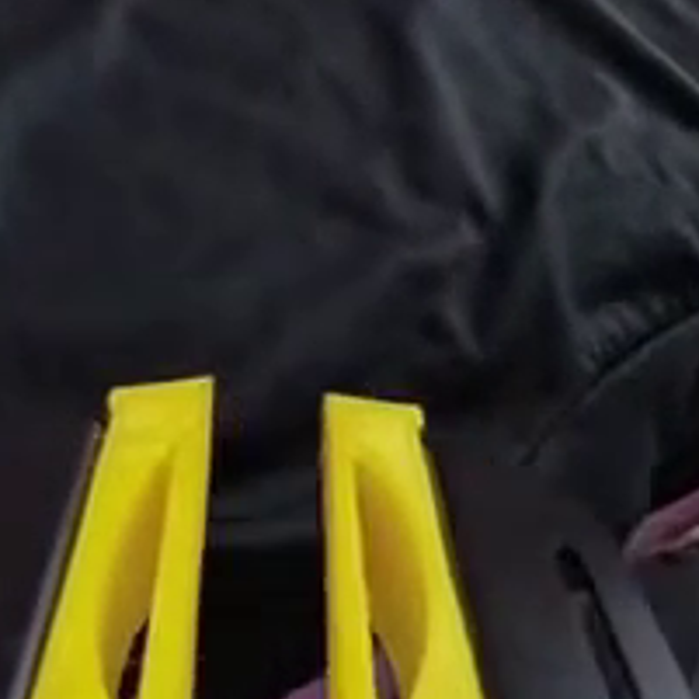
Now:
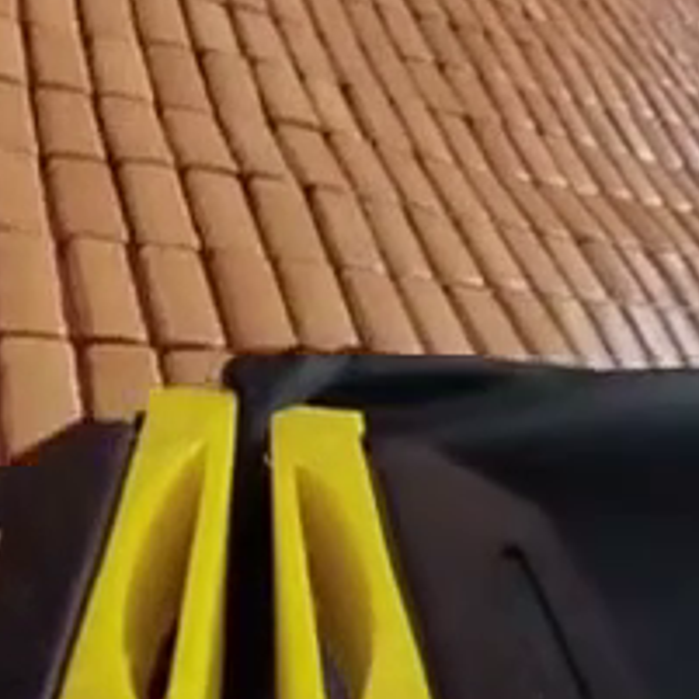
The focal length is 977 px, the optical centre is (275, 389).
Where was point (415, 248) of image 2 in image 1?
out of view
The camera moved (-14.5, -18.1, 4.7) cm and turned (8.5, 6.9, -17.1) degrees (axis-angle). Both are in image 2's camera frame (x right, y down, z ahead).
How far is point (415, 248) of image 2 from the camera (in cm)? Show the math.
Same point in image 1: out of view, so can't triangulate
Depth ≈ 37.8 cm
